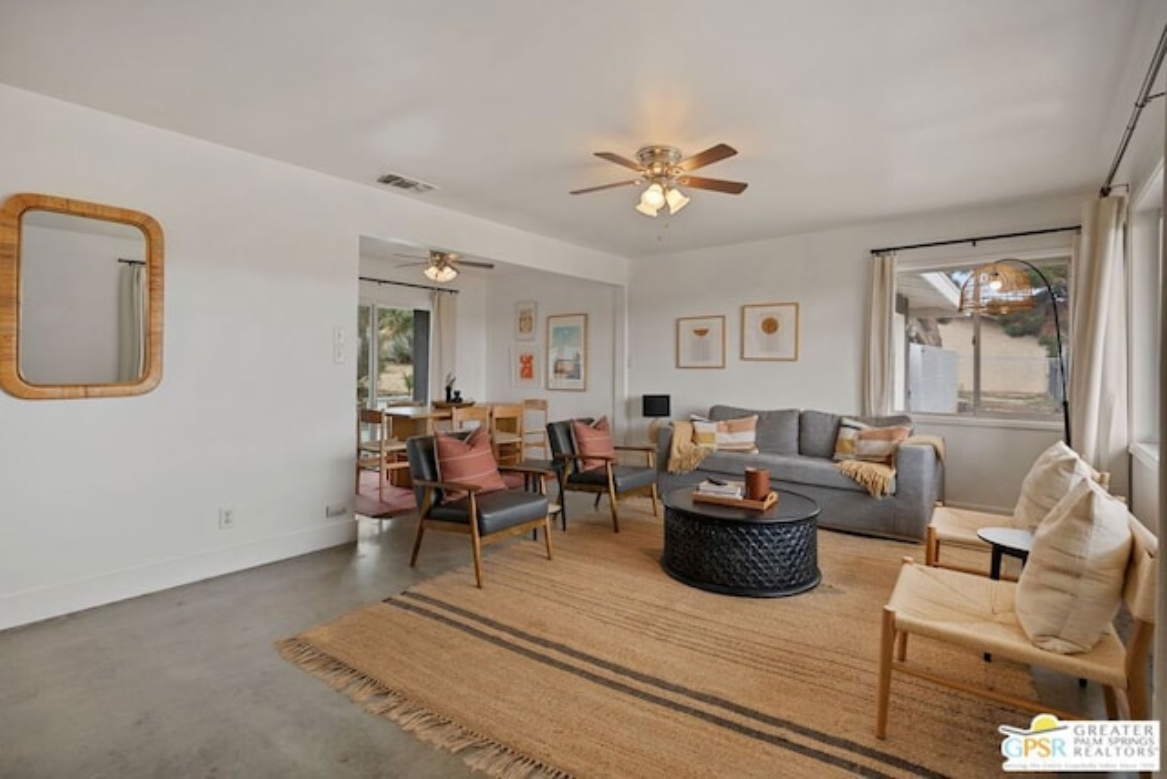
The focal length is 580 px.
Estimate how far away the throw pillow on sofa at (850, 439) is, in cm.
503.7
